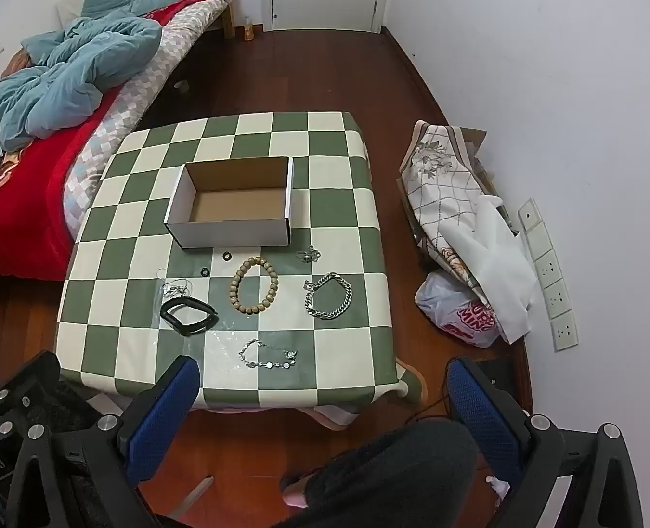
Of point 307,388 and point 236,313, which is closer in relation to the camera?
point 307,388

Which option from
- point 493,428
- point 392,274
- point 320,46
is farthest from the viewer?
point 320,46

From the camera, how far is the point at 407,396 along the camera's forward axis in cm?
41.0

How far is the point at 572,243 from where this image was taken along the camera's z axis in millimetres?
563

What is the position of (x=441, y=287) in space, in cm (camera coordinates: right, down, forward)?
(33.1, 6.4, 79.8)

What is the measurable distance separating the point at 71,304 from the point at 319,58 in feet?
6.145

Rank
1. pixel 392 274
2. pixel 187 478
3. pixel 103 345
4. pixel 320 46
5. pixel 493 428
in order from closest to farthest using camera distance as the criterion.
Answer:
pixel 493 428 → pixel 103 345 → pixel 187 478 → pixel 392 274 → pixel 320 46

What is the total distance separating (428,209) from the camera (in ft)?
2.610

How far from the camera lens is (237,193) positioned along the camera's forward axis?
483 millimetres

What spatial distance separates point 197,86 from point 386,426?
6.133 feet

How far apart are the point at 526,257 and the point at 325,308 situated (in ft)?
2.293

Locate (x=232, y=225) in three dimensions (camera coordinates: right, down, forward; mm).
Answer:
(-124, -53, 386)

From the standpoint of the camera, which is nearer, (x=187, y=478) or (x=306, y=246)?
(x=306, y=246)

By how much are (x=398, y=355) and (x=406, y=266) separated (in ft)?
0.968

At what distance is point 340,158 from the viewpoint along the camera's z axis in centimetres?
53.4

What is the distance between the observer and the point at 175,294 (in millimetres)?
400

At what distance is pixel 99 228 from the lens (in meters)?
0.445

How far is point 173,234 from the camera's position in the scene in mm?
396

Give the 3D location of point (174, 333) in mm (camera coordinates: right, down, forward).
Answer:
(-214, 98, 375)

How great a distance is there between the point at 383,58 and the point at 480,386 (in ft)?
7.010

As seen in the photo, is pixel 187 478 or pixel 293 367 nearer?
pixel 293 367

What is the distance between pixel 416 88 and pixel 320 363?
1689 millimetres

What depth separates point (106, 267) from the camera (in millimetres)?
412
